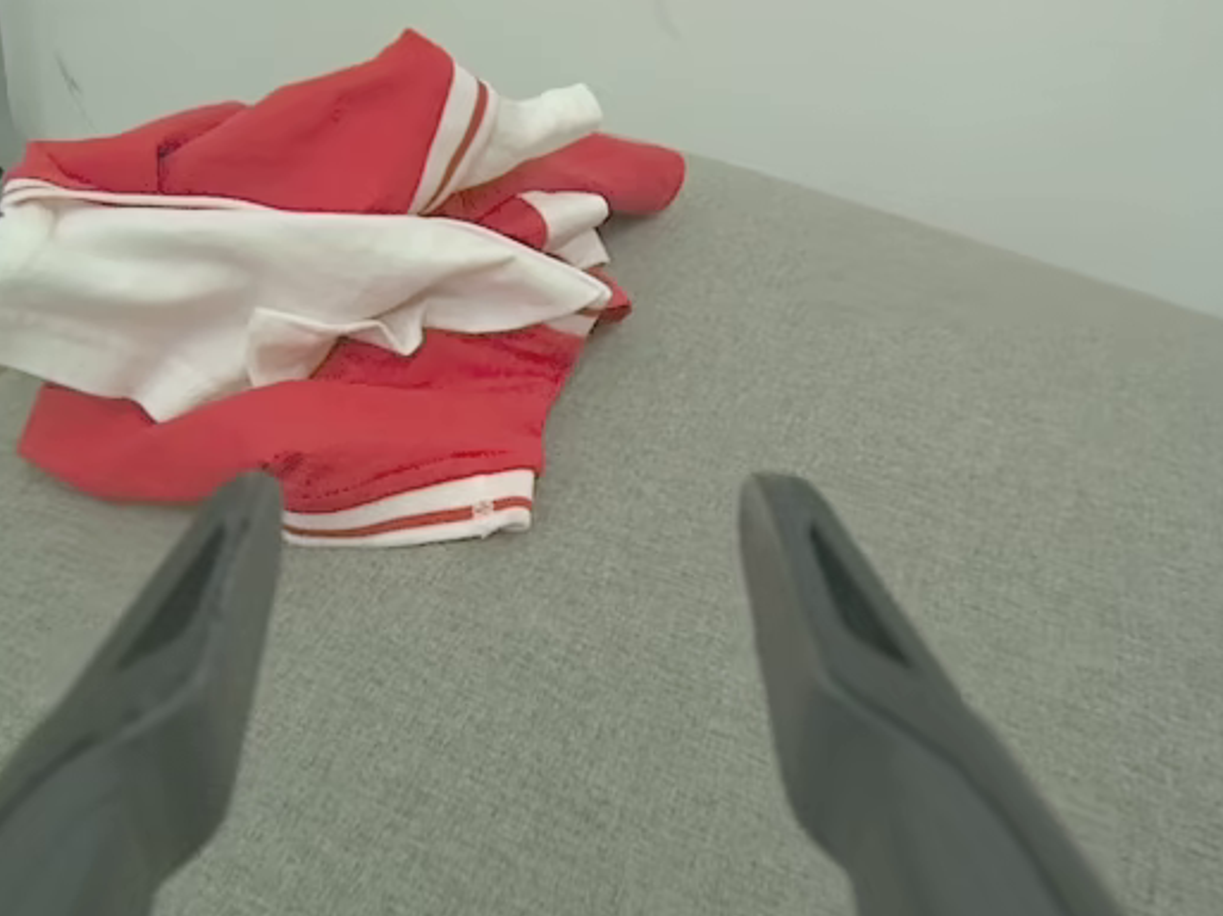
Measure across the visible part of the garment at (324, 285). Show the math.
Physical size ≈ 15.4 cm
Edge pixels: (7, 186), (573, 364)
Size in the image = √((573 - 7)² + (364 - 186)²) = 593 px
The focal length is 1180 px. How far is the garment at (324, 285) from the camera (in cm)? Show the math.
Distance = focal length · physical size / size in the image = 1180 · 15.4 / 593 = 30.6 cm
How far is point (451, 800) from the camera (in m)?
0.246
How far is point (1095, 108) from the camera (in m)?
0.612
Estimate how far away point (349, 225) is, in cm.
28.9
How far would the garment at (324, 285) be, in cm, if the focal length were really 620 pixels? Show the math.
Distance = focal length · physical size / size in the image = 620 · 15.4 / 593 = 16.1 cm
